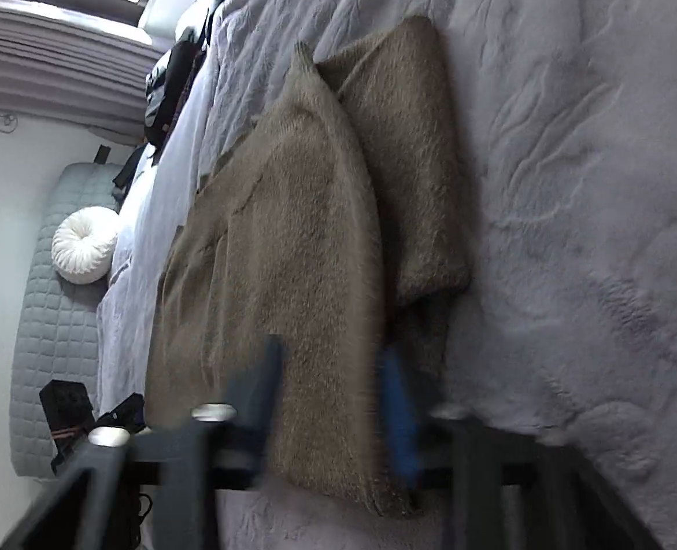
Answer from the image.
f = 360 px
Range to the white round cushion near <84, 248>? Answer: About 125.8 cm
Please tell me the depth of the surface at <250, 431> as seen from the camera. Answer: About 8.0 cm
What's the difference between how far the surface at <263, 547> is and how far the surface at <606, 178> is from the camera? Answer: About 9.8 cm
depth from camera for the sweater near <292, 265> Answer: About 19.0 cm
The surface at <35, 184> is less than 91 cm from camera, true? Return a boolean. Answer: False
In terms of distance to the camera, which is greater: the surface at <566, 295> or the surface at <221, 111>? Answer: The surface at <221, 111>
